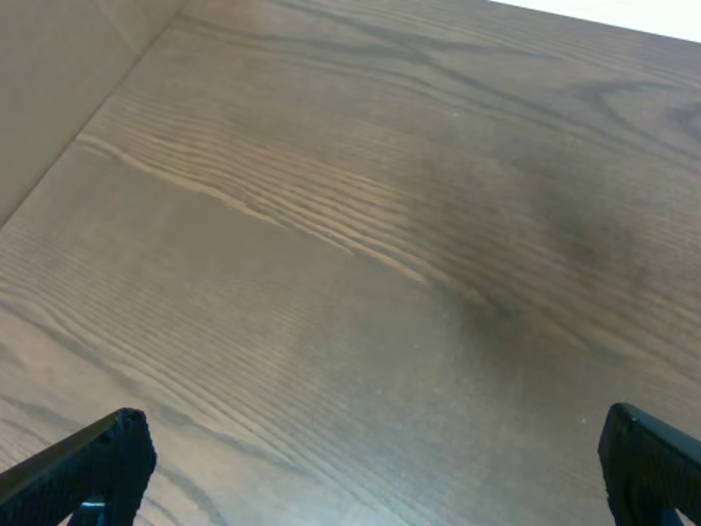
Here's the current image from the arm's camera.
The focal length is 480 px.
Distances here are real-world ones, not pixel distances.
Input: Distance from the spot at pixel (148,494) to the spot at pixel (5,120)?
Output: 40.3 cm
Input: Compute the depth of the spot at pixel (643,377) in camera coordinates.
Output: 35.3 cm
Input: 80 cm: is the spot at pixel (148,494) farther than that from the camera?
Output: no
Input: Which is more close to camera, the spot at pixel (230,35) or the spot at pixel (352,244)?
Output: the spot at pixel (352,244)
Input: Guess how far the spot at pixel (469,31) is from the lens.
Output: 52.1 cm
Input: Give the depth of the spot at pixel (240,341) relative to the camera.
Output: 42.4 cm
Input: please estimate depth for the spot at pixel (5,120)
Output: 49.8 cm
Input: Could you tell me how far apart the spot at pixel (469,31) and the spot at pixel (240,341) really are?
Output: 41.1 cm
